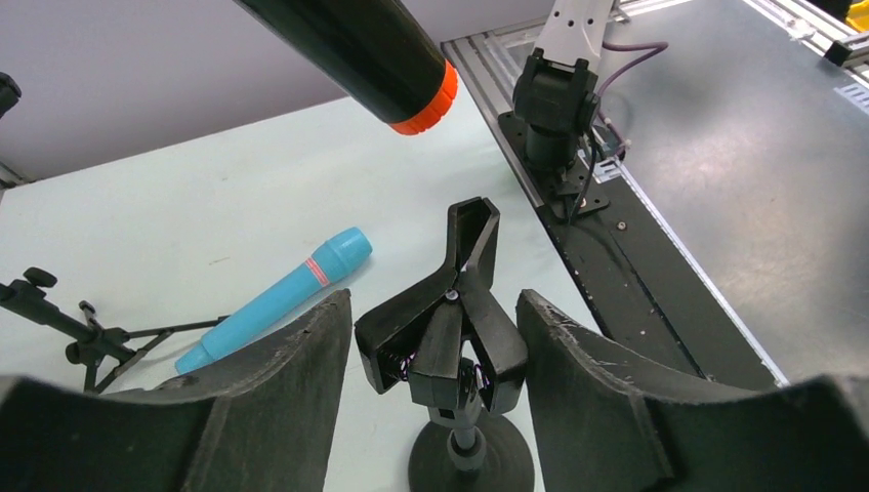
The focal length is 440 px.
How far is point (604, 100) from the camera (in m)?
0.631
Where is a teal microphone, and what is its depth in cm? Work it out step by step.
Pixel: (339, 256)
Opposite edges: (177, 369), (365, 238)
Apparent size = √((365 − 177)² + (369 − 238)²) = 229 px
Actual size ≈ 23.4 cm
Distance from the camera = focal length × actual size ÷ apparent size = 440 × 23.4 ÷ 229 = 45.0 cm
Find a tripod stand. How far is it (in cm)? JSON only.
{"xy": [100, 340], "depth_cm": 41.8}
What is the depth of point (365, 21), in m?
0.126
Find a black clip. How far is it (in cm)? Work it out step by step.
Pixel: (445, 313)
Opposite edges: (355, 332), (498, 303)
Apparent size = √((498 − 355)² + (332 − 303)²) = 146 px
Actual size ≈ 4.4 cm
Distance from the camera = focal length × actual size ÷ apparent size = 440 × 4.4 ÷ 146 = 13.3 cm
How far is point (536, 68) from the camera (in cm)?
45.0
